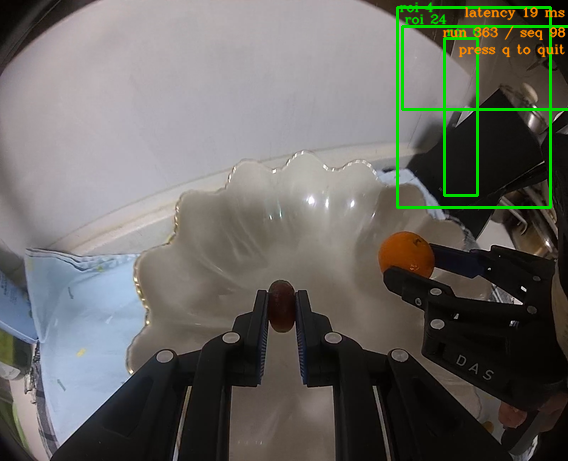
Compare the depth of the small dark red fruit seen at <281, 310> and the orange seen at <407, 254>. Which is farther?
orange

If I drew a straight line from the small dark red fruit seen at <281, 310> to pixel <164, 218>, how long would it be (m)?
0.148

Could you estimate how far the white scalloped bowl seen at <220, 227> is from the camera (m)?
0.179

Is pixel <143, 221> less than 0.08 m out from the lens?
Nope

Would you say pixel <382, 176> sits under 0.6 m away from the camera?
Yep

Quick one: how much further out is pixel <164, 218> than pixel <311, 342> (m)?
0.114

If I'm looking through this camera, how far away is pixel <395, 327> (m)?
0.169

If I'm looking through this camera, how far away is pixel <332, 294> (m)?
0.189

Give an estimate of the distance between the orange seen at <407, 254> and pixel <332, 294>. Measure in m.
0.079

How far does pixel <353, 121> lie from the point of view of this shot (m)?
0.225

